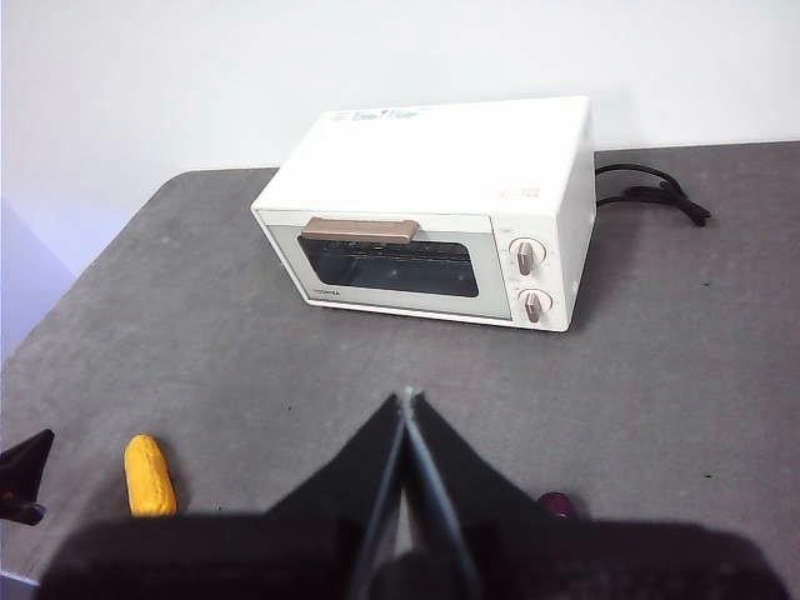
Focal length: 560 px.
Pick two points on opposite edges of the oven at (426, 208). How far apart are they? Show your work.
Physical size ≈ 26.8 cm
Endpoints: (415, 316), (438, 105)
Size in pixels = √((438 − 415)² + (316 − 105)²) = 212 px
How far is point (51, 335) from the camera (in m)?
0.932
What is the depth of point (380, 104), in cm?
94.4
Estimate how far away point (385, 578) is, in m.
0.099
